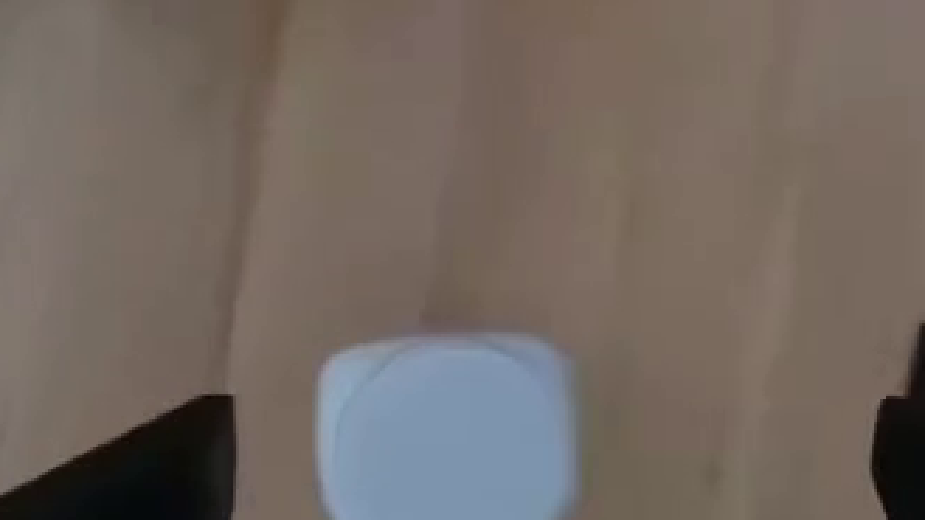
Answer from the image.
To get my fingers lined up with the white cap @ 445,411, which way and how far do I move sideways?
Left by 1.7 cm
What distance along the pointing axis separates the jaws from the white cap @ 445,411?
3.7 cm
